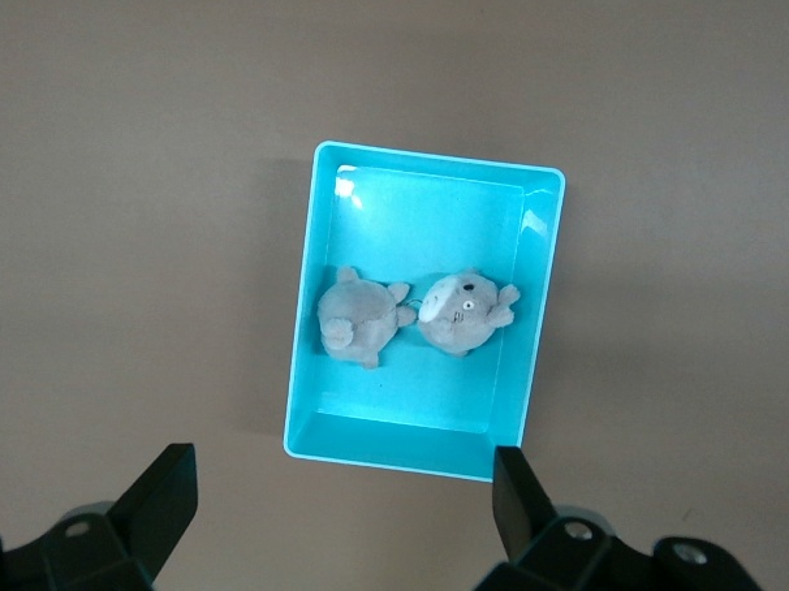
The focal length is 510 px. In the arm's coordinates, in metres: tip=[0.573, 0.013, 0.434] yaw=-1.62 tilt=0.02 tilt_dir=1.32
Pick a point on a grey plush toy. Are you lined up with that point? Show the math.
Grey plush toy: pixel (359, 311)
Going straight down, the gripper lands at: (375, 312)
Offset right in the picture ≈ -0.016 m
Offset up in the picture ≈ 0.002 m
Picture right, in the arm's axes = (cos(yaw), sin(yaw)) = (cos(-1.62), sin(-1.62)) = (-0.049, -0.999)
Picture up, in the arm's axes = (-sin(yaw), cos(yaw)) = (0.999, -0.049)
Move = offset right * picture right + offset up * picture up = -0.016 * (-0.049, -0.999) + 0.002 * (0.999, -0.049) = (0.003, 0.016) m
New position = tip + move = (0.573, 0.013) + (0.003, 0.016) = (0.576, 0.029) m
Distance to move = sqrt(0.003^2 + 0.016^2) = 0.016 m
Lined up (within 0.02 m)? 0.016 < 0.02, so yes
